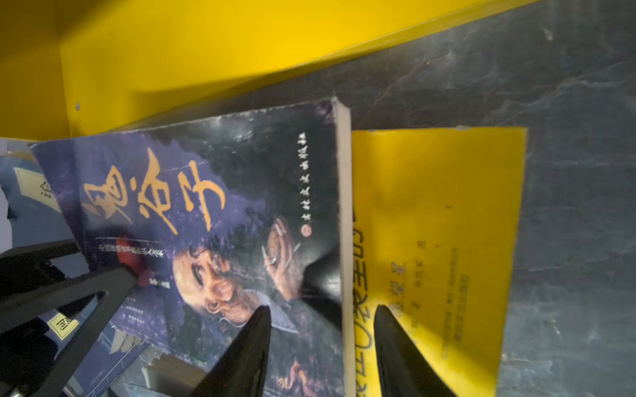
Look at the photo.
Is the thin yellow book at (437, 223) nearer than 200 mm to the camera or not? yes
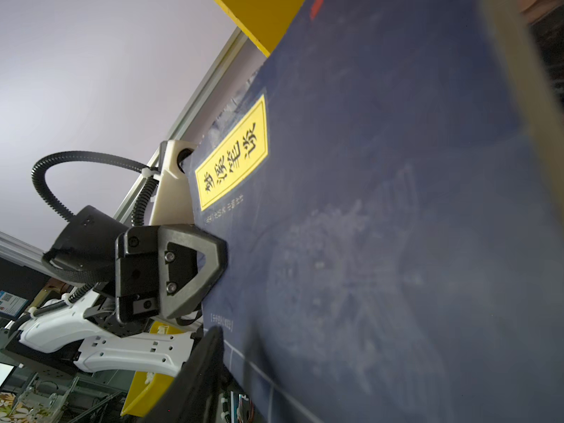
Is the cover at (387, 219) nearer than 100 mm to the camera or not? yes
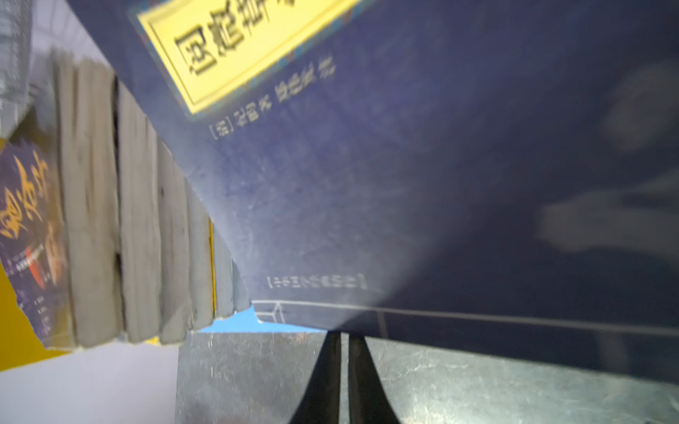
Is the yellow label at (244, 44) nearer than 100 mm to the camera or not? yes
